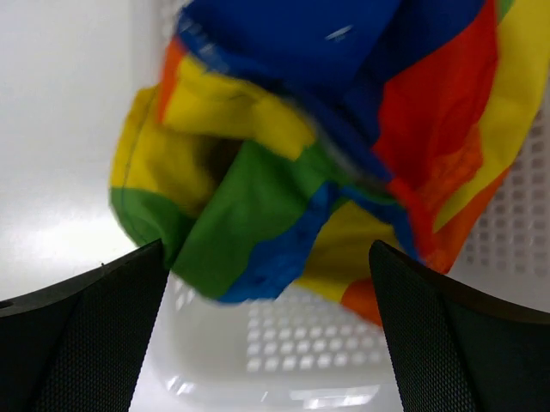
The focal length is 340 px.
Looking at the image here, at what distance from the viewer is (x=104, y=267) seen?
0.358 feet

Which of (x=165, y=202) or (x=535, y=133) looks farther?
(x=535, y=133)

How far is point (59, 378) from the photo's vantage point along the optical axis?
3.05 inches

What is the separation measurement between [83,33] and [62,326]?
29.6 cm

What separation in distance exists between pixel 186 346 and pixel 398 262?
0.783ft

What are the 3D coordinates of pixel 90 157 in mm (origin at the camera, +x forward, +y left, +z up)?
(286, 160, 41)

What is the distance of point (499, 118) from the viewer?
220 mm

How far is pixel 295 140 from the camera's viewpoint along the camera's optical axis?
0.523 ft

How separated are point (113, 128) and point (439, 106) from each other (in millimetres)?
253

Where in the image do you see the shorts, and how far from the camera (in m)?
(327, 129), 0.157 m

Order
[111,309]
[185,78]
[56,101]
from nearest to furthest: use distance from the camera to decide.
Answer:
[111,309] < [185,78] < [56,101]

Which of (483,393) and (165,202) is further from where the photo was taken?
(165,202)

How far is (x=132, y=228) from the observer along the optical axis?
153 mm

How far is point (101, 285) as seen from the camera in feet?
0.313

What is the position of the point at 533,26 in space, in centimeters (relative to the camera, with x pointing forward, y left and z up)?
(19.8, -15.2, 10.7)

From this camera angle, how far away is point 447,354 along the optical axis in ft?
0.261

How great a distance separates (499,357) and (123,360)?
0.340 ft

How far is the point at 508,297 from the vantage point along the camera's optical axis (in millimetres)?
239
